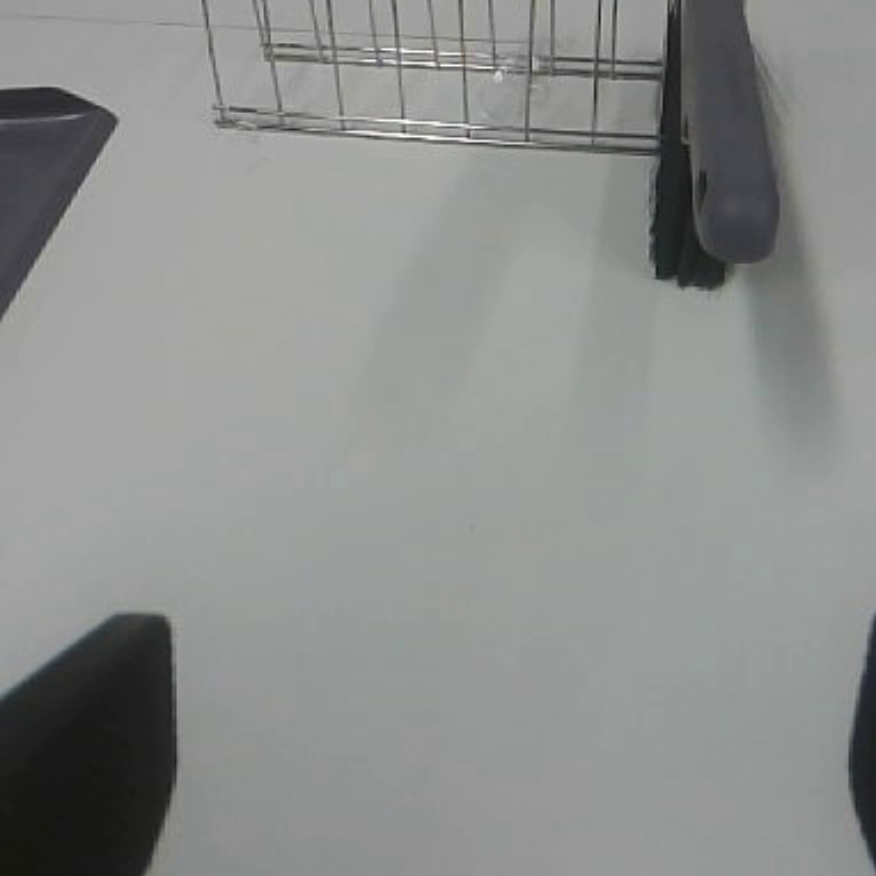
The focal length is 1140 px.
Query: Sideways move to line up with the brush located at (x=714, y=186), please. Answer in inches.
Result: right: 2.9in
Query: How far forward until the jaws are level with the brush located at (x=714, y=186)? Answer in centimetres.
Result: 28.3cm
